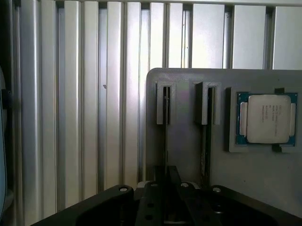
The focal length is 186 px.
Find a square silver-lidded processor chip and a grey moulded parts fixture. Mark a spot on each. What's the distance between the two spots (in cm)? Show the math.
Square silver-lidded processor chip: pixel (267, 119), depth ≈ 15.8 cm
Grey moulded parts fixture: pixel (189, 141), depth ≈ 17.2 cm
Offset in the image plane ≈ 6.8 cm
Depth offset = 17.2 - 15.8 = 1.4 cm
Distance = sqrt(offset in the image plane^2 + depth offset^2) = sqrt(6.8^2 + 1.4^2) = 6.9 cm
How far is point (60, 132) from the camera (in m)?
0.181
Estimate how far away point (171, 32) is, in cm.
17.6
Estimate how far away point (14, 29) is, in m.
0.175
